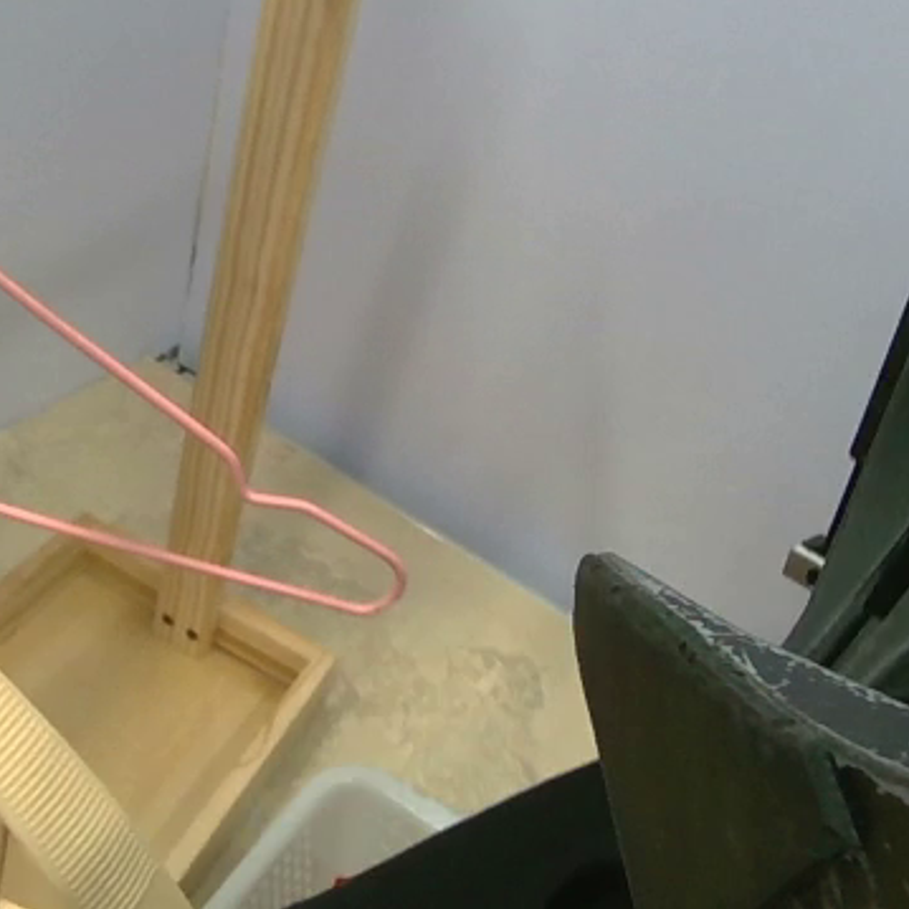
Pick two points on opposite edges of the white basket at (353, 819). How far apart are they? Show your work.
Physical size ≈ 13.0 cm
Edges: (213, 895), (406, 788)
Size in the image = √((406 - 213)² + (895 - 788)²) = 221 px
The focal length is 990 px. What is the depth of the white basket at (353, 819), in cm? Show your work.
Distance = focal length × physical size / size in the image = 990 × 13.0 / 221 = 58.2 cm
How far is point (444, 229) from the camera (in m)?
0.869
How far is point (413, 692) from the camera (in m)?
0.786
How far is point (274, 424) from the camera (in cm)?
108.1
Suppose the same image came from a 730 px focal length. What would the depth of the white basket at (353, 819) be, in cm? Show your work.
Distance = focal length × physical size / size in the image = 730 × 13.0 / 221 = 42.9 cm
